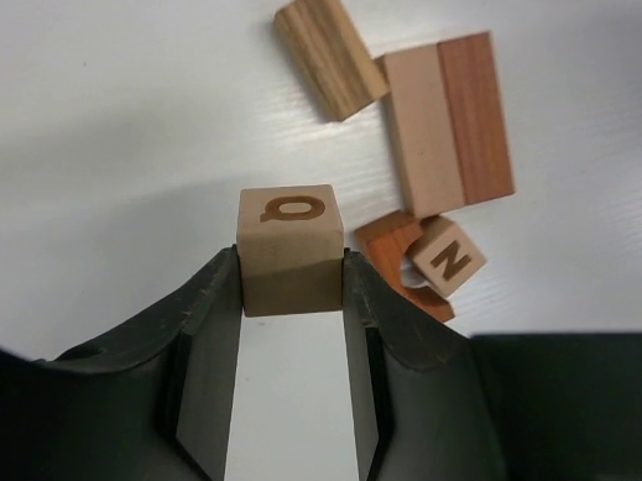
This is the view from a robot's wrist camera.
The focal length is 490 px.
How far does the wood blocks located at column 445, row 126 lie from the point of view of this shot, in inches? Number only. 10.1
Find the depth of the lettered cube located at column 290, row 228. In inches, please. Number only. 5.3
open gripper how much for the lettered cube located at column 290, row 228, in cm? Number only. 2.9
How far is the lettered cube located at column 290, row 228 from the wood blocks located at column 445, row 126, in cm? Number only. 15.2
